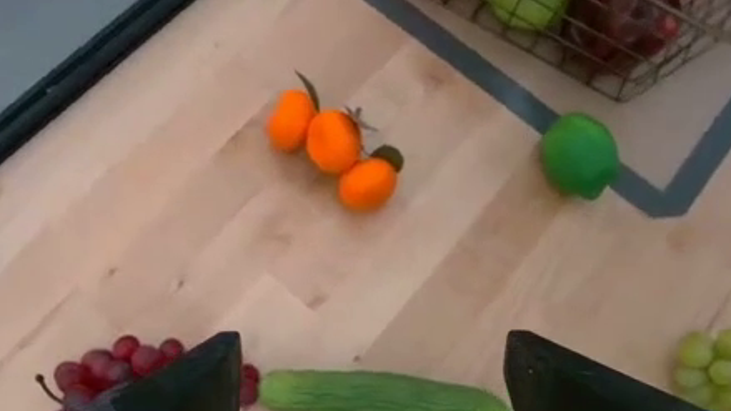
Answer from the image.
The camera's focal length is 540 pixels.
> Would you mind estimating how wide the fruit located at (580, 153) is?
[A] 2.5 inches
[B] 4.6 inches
A
